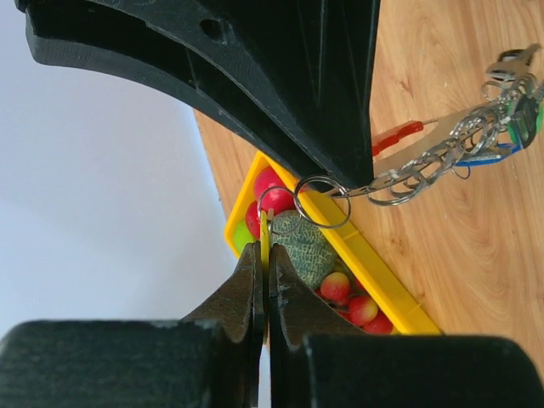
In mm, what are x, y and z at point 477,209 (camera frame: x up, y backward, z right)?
(-6, -390, 219)

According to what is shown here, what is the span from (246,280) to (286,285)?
0.040ft

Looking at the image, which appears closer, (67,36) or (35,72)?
(67,36)

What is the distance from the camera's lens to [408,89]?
1.363 ft

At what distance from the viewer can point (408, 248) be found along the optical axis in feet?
1.55

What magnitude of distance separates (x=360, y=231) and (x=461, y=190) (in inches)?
6.26

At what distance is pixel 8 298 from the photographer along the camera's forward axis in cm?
61.5

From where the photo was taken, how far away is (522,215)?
0.36 metres

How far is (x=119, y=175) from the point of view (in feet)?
2.42

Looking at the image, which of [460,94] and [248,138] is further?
[460,94]

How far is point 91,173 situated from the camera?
27.87 inches

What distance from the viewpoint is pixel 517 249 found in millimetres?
369

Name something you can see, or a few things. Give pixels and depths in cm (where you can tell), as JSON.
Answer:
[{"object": "keyring", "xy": [447, 149]}, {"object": "fruit tray", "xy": [379, 272], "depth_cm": 48.6}]

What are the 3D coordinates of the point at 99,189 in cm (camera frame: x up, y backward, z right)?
(2.9, -71.3, -33.6)

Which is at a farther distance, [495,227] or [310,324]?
[495,227]

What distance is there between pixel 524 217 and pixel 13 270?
748 millimetres

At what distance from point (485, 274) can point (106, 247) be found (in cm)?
63.6

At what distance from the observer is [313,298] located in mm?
95
